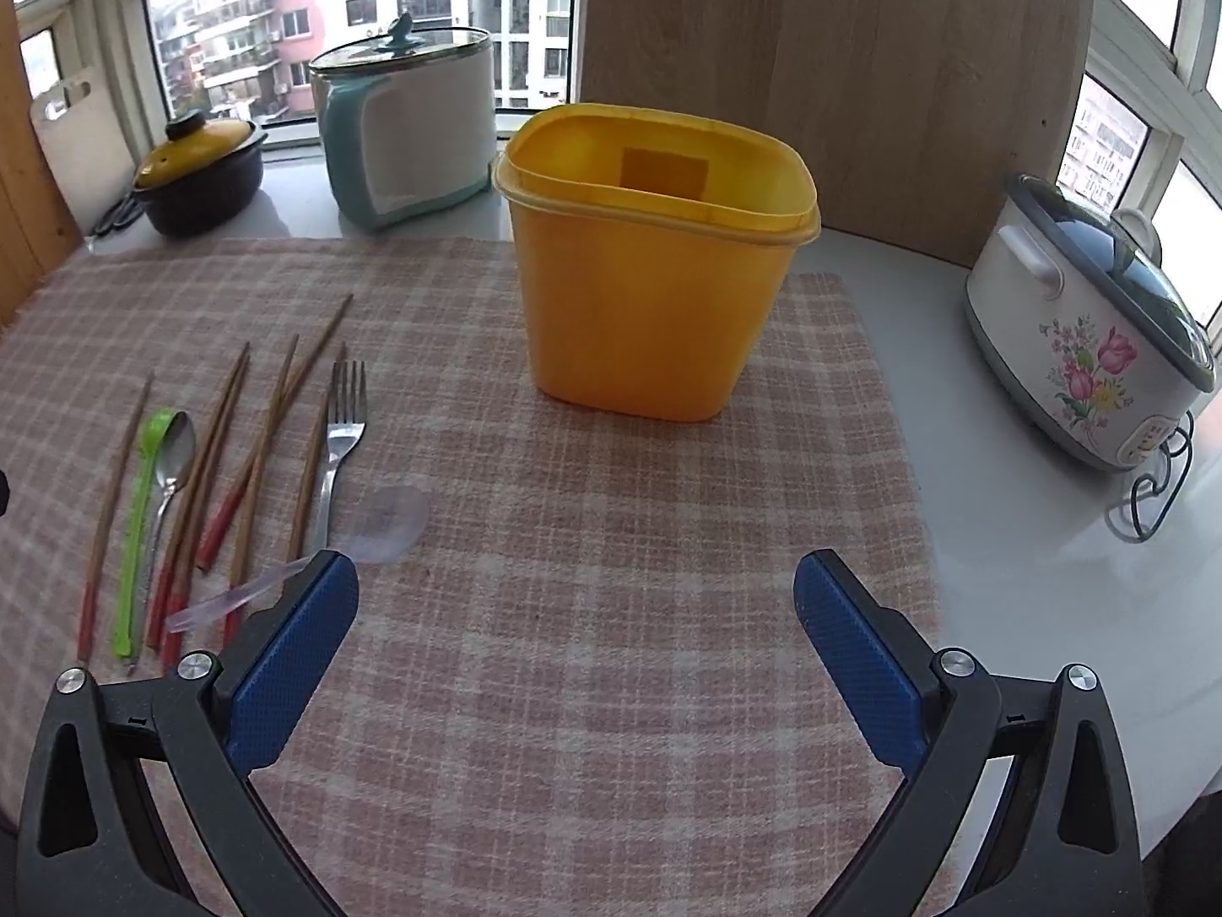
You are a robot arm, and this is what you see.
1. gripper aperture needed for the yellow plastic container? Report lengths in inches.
4.6 inches
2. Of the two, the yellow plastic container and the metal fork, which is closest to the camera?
The yellow plastic container
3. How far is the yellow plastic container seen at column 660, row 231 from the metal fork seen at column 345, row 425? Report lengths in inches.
8.0 inches
